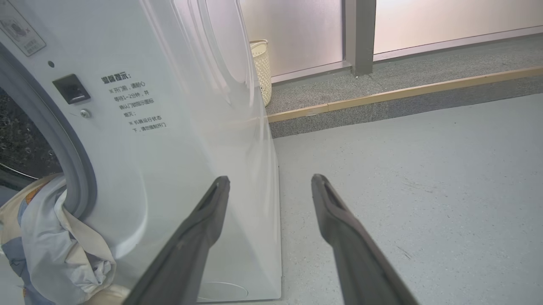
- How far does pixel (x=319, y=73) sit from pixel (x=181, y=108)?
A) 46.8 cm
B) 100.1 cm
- B) 100.1 cm
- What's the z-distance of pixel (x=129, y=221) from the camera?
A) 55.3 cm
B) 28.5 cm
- B) 28.5 cm
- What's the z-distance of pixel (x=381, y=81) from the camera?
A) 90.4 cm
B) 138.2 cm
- A) 90.4 cm
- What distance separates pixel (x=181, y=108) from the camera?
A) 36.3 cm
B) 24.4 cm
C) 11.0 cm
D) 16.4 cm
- D) 16.4 cm
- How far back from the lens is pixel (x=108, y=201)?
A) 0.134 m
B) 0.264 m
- B) 0.264 m
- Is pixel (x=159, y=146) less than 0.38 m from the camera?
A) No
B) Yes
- B) Yes
